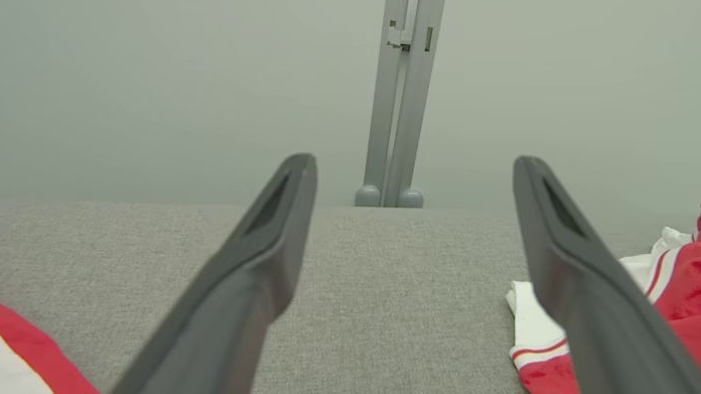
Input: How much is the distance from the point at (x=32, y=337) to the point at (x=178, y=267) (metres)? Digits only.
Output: 0.097
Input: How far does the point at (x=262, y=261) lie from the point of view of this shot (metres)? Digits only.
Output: 0.080
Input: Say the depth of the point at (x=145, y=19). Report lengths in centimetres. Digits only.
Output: 64.6
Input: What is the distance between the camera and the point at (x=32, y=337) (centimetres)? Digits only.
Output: 28.8
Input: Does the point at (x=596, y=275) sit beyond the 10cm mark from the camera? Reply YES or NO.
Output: NO
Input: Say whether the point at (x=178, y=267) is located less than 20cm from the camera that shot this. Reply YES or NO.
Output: NO
